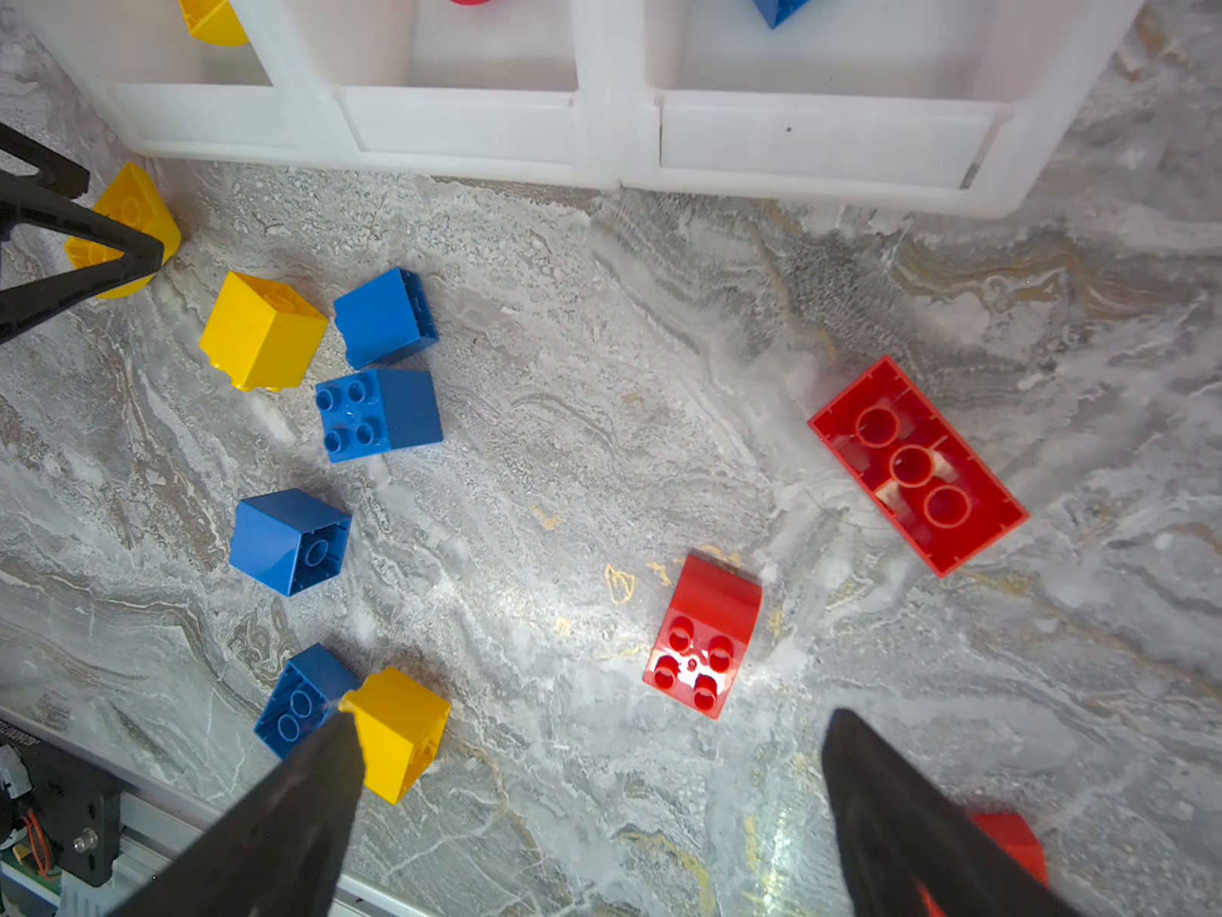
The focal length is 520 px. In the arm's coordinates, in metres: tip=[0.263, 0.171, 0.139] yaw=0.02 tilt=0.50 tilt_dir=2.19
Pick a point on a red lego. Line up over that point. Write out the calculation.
Red lego: pixel (906, 456)
Going straight down, the gripper lands at: (673, 557)
Gap right in the image ≈ 0.079 m
Gap up in the image ≈ 0.043 m
Image right, in the arm's axes = (cos(yaw), sin(yaw)) = (cos(0.02), sin(0.02)) = (1.000, 0.020)
Image up, in the arm's axes = (-sin(yaw), cos(yaw)) = (-0.020, 1.000)
Move = gap right × image right + gap up × image up = 0.079 × (1.000, 0.020) + 0.043 × (-0.020, 1.000) = (0.078, 0.045) m
Goal = tip + move = (0.263, 0.171) + (0.078, 0.045) = (0.341, 0.216) m
Length of the move = √(0.078² + 0.045²) = 0.090 m
Lined up already (within 0.02 m)? 0.090 ≥ 0.02, so no
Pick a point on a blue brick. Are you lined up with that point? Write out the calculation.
Blue brick: pixel (382, 316)
Going straight down, the gripper lands at: (673, 557)
Gap right in the image ≈ -0.128 m
Gap up in the image ≈ 0.098 m
Image right, in the arm's axes = (cos(yaw), sin(yaw)) = (cos(0.02), sin(0.02)) = (1.000, 0.020)
Image up, in the arm's axes = (-sin(yaw), cos(yaw)) = (-0.020, 1.000)
Move = gap right × image right + gap up × image up = -0.128 × (1.000, 0.020) + 0.098 × (-0.020, 1.000) = (-0.130, 0.095) m
Goal = tip + move = (0.263, 0.171) + (-0.130, 0.095) = (0.133, 0.266) m
Length of the move = √((-0.130)² + 0.095²) = 0.161 m
Lined up (within 0.02 m)? 0.161 ≥ 0.02, so no
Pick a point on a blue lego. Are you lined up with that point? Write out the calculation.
Blue lego: pixel (290, 533)
Going straight down, the gripper lands at: (673, 557)
Gap right in the image ≈ -0.171 m
Gap up in the image ≈ 0.006 m
Image right, in the arm's axes = (cos(yaw), sin(yaw)) = (cos(0.02), sin(0.02)) = (1.000, 0.020)
Image up, in the arm's axes = (-sin(yaw), cos(yaw)) = (-0.020, 1.000)
Move = gap right × image right + gap up × image up = -0.171 × (1.000, 0.020) + 0.006 × (-0.020, 1.000) = (-0.171, 0.003) m
Goal = tip + move = (0.263, 0.171) + (-0.171, 0.003) = (0.092, 0.174) m
Length of the move = √((-0.171)² + 0.003²) = 0.171 m
Lined up (within 0.02 m)? 0.171 ≥ 0.02, so no
